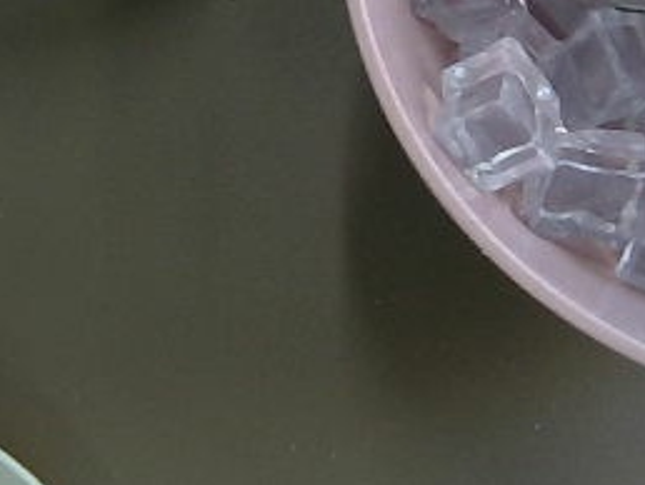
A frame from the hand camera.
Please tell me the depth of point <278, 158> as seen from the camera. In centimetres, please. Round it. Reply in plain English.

32 centimetres or so.

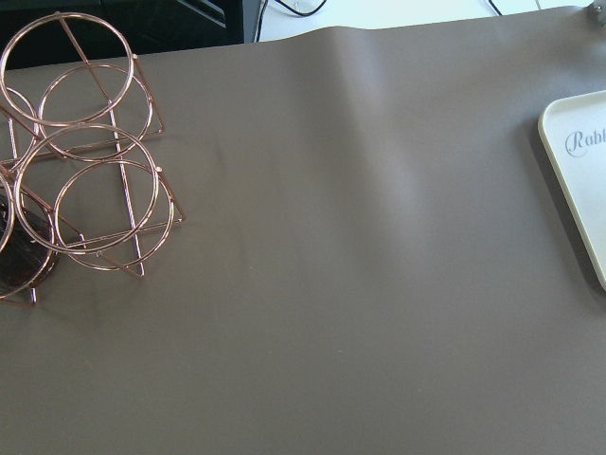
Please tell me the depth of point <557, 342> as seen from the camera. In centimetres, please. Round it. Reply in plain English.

41 centimetres or so.

